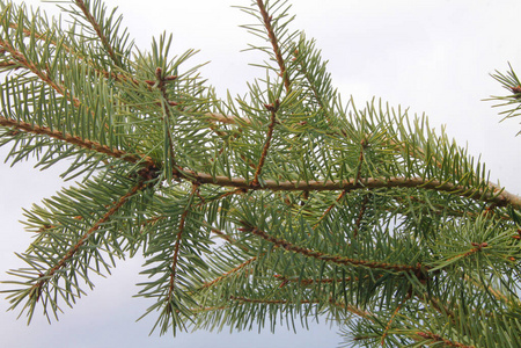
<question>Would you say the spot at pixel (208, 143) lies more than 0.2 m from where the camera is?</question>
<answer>yep</answer>
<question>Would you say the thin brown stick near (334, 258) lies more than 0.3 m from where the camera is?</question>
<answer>yep</answer>
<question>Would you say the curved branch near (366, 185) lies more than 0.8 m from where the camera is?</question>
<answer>nope</answer>
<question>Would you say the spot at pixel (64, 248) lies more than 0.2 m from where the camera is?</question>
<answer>yep</answer>
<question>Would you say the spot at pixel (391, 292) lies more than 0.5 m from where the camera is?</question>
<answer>yep</answer>
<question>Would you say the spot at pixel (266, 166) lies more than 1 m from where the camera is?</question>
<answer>nope</answer>
